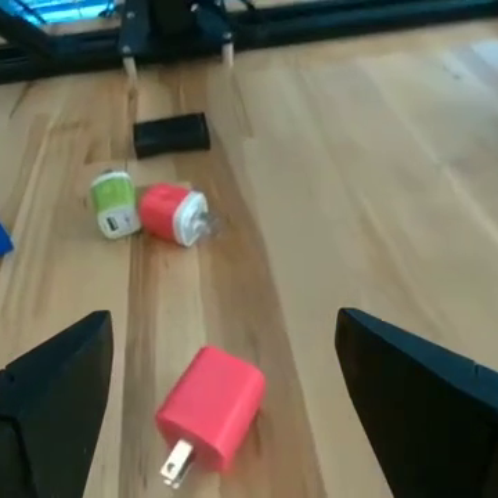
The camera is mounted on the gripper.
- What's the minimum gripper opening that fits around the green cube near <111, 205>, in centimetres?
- Around 3 cm across.
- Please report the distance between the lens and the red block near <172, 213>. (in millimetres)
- About 274 mm.
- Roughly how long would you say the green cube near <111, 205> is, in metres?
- 0.04 m.
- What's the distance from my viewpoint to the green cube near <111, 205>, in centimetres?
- Around 28 cm.
